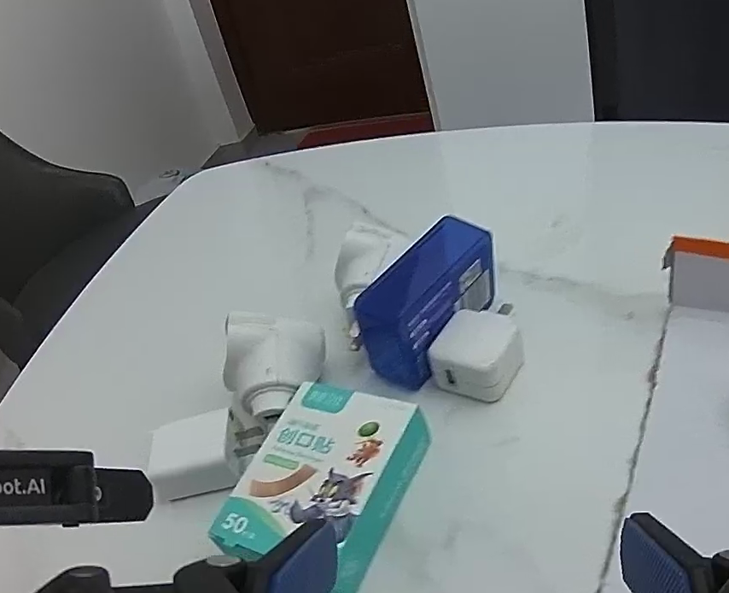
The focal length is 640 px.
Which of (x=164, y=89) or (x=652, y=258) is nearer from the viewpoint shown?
(x=652, y=258)

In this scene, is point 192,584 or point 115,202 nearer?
point 192,584

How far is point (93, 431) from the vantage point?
40.7 centimetres

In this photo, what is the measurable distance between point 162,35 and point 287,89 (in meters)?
0.558

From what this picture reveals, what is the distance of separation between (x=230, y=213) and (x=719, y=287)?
0.427m

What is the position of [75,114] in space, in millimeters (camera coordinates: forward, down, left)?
(1809, -585, 922)

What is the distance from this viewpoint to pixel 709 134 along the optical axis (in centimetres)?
49.0

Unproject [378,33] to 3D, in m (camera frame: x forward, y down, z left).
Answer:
(2.181, -0.952, -0.021)

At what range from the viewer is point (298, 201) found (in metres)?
0.565

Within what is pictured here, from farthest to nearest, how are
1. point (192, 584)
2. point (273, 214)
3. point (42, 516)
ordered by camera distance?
point (273, 214) → point (42, 516) → point (192, 584)

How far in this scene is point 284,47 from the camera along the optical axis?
2.333m

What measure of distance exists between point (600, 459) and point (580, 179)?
0.865 ft

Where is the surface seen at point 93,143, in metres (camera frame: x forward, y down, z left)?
(1.887, -0.501, 0.882)

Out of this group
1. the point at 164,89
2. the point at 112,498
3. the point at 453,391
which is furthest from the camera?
the point at 164,89

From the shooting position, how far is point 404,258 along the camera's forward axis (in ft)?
1.142

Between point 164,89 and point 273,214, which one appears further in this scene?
point 164,89

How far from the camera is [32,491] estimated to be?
0.159 meters

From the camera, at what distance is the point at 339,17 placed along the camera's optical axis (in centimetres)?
218.2

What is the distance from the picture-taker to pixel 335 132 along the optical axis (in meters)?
2.467

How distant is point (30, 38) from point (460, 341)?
1.845 metres

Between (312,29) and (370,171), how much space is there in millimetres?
1909

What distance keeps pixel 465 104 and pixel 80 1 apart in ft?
4.447

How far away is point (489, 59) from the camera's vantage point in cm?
124.2
